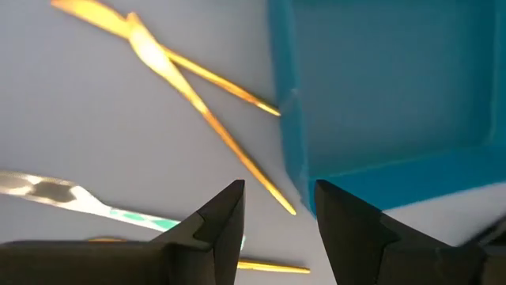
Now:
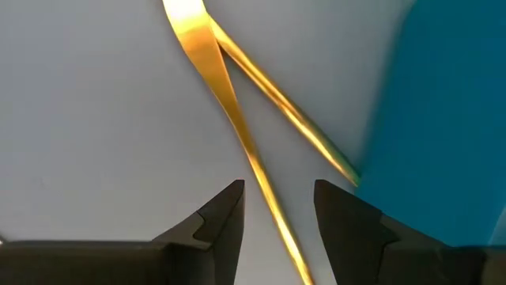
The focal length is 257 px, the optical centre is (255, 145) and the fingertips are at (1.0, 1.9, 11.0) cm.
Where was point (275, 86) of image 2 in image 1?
[219, 78]
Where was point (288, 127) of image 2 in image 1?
[236, 100]
